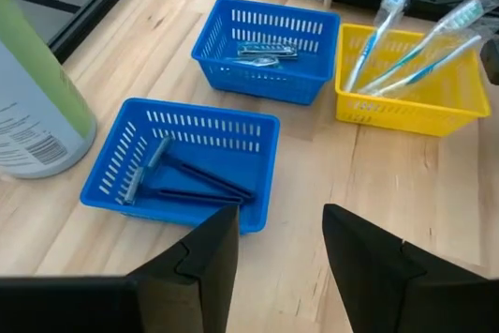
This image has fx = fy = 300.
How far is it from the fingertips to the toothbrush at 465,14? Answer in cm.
The fingertips are 32.2 centimetres from the toothbrush at 465,14.
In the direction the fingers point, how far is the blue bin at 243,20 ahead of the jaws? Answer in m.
Still 0.331 metres.
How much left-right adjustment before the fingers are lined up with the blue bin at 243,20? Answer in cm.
2.6 centimetres to the left, roughly.
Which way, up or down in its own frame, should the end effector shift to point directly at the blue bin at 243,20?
To aim directly at the blue bin at 243,20, the end effector must shift, in its own frame, up.
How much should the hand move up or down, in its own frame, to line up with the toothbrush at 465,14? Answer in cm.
In the gripper's frame, the vertical correction needed to align with the toothbrush at 465,14 is 9.6 centimetres up.
